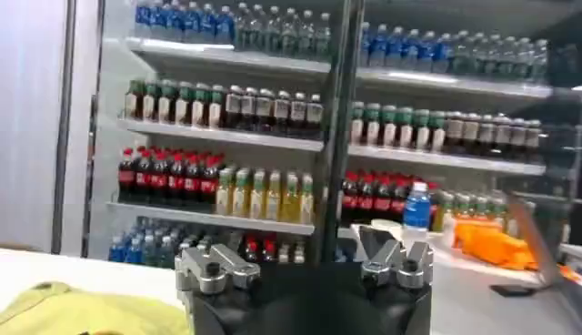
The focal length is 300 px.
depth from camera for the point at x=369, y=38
About 1.31m
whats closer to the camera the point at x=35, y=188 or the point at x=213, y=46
The point at x=213, y=46
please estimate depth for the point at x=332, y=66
About 1.27m
